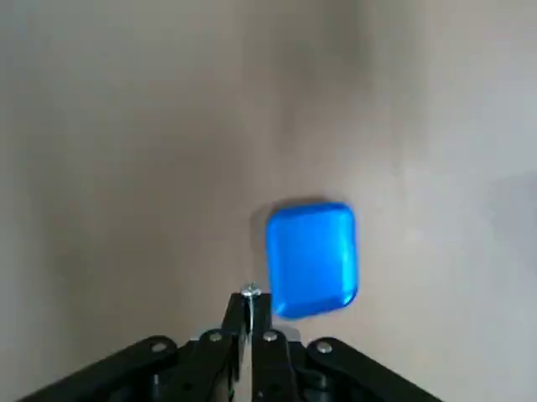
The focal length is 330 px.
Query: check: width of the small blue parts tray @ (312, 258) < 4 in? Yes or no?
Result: yes
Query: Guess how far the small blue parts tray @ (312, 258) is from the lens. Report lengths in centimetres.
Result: 29
